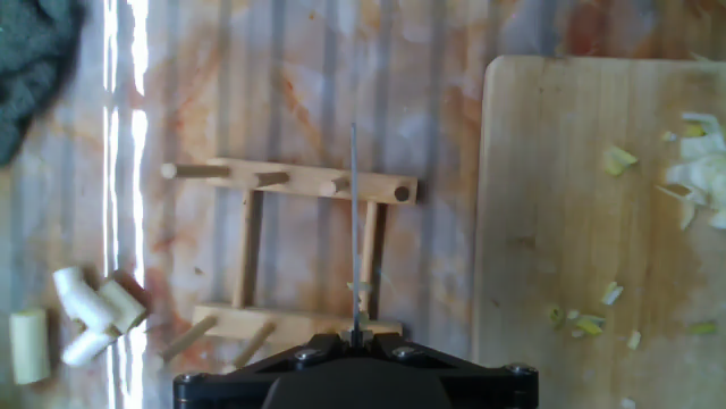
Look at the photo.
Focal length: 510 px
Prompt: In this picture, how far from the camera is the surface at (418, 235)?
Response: 38.9 centimetres

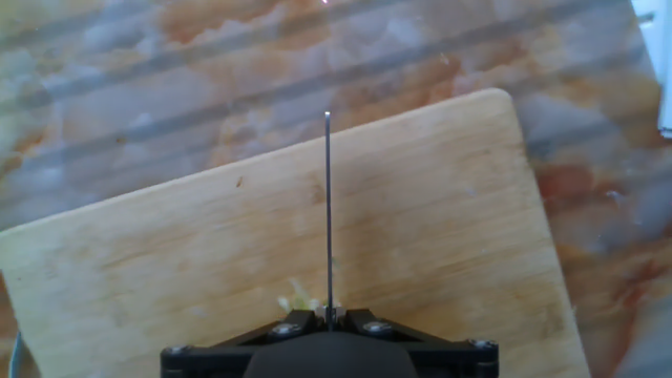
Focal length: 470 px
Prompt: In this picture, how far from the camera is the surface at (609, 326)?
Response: 31.2 centimetres

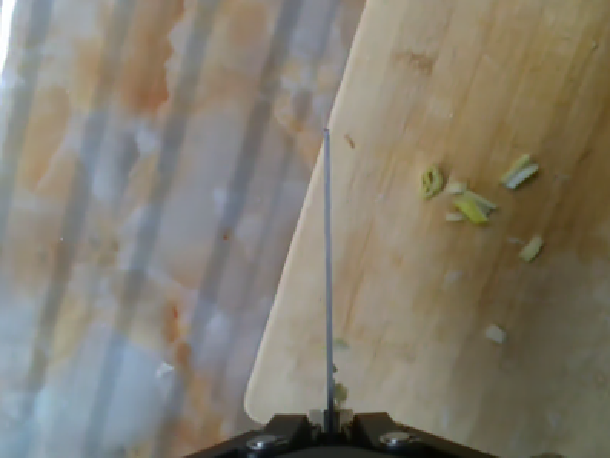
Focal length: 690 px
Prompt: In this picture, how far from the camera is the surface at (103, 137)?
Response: 36.8 centimetres

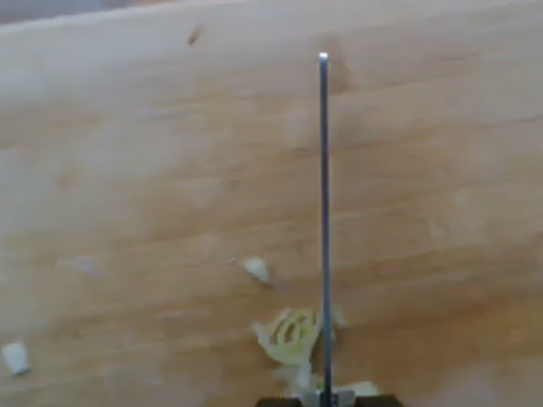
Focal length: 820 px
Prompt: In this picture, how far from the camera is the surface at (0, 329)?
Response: 27.8 centimetres

